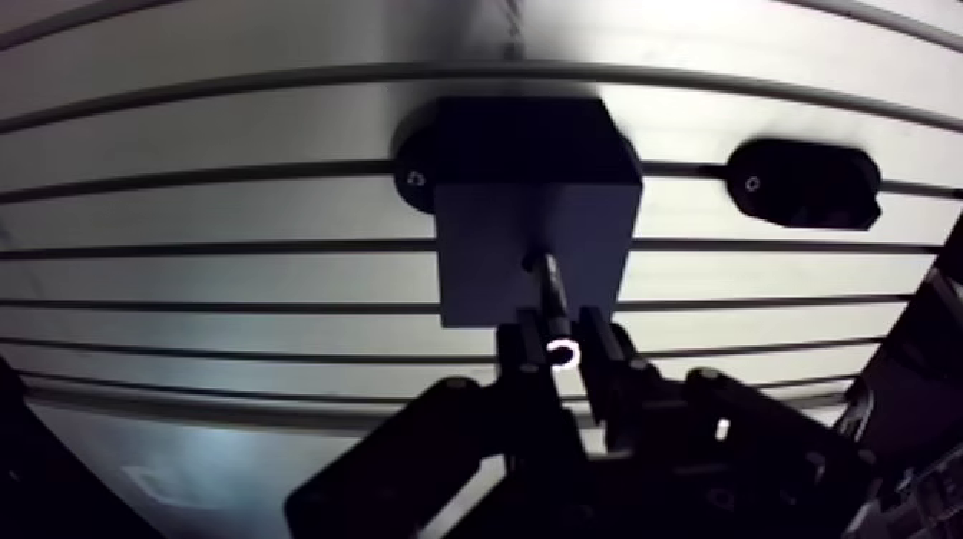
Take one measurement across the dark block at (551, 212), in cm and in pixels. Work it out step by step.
Real size ≈ 7.7 cm
Endpoints: (427, 212), (638, 212)
Size in pixels = 638 − 427 = 211 px
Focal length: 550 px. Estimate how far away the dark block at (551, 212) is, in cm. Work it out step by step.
Distance = focal length × real size ÷ size in pixels = 550 × 7.7 ÷ 211 = 20.1 cm
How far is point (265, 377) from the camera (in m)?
0.384
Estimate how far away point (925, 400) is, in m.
2.254
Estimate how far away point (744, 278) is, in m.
0.312
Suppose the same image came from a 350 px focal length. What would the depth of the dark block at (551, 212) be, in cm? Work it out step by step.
Distance = focal length × real size ÷ size in pixels = 350 × 7.7 ÷ 211 = 12.8 cm
